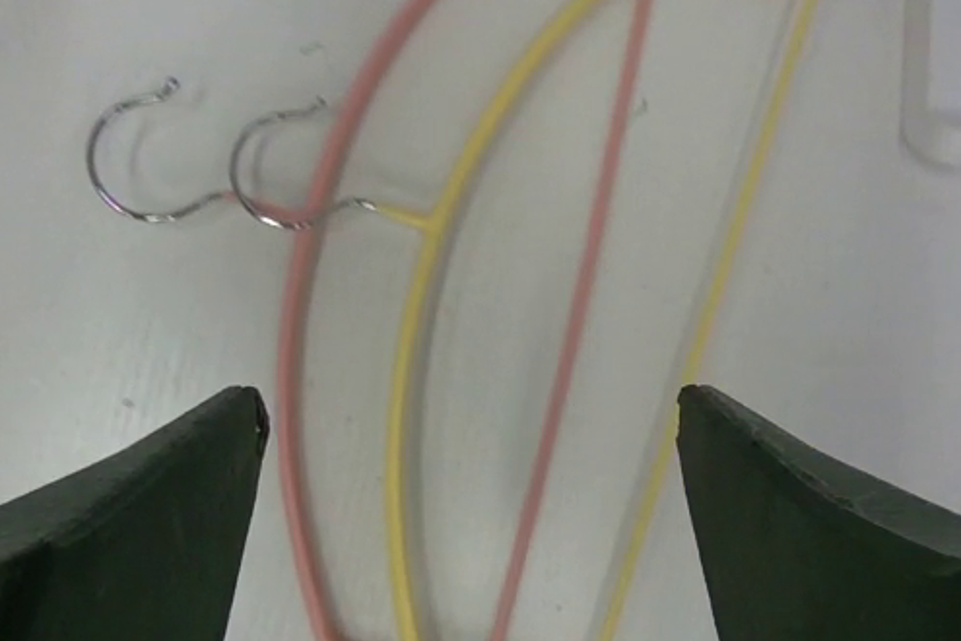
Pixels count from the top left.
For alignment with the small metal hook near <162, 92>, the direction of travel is left.
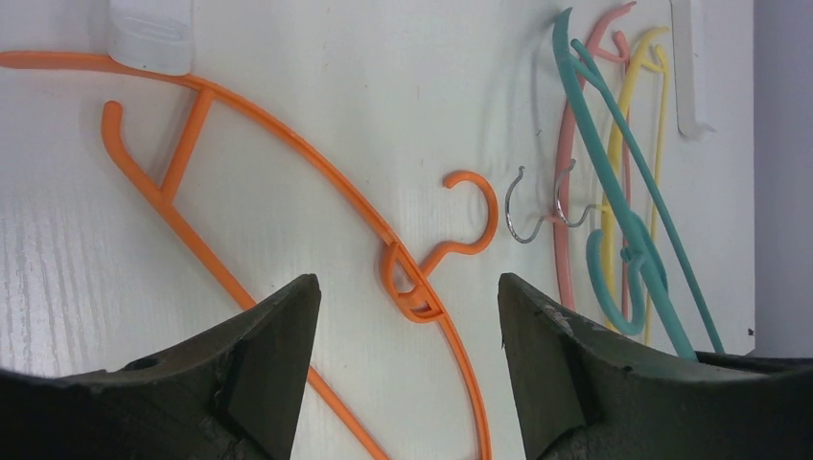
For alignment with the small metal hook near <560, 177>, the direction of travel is right.
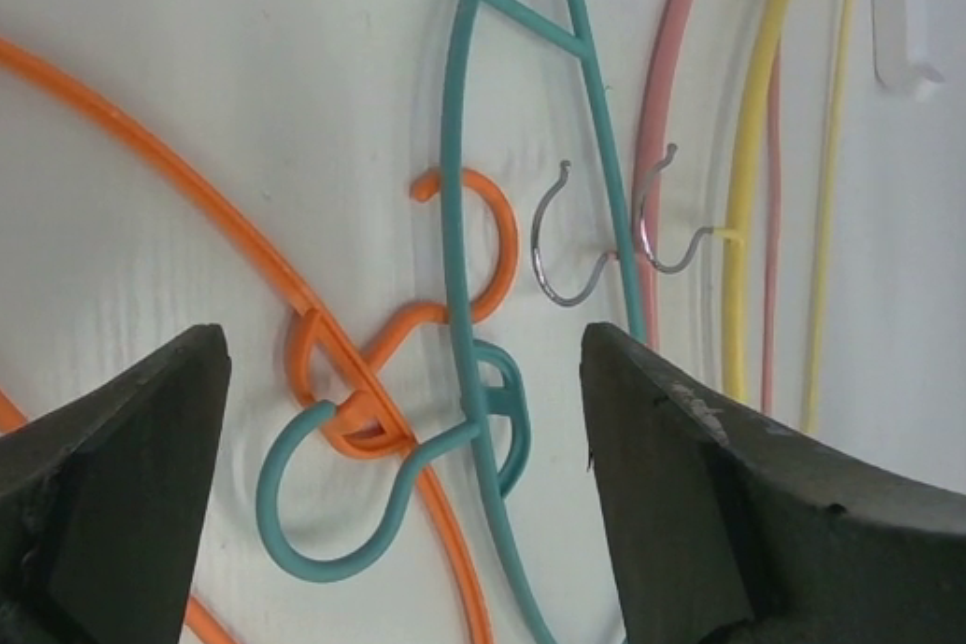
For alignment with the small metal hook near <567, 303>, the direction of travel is right.
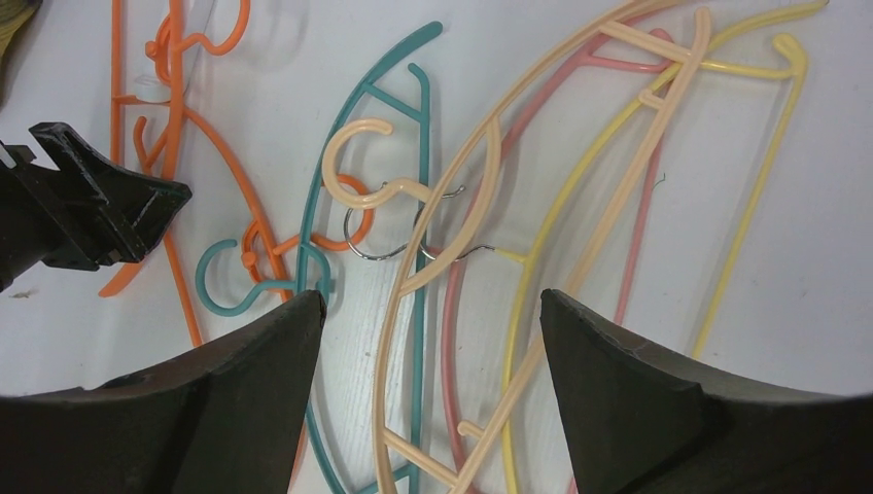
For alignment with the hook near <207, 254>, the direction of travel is left.
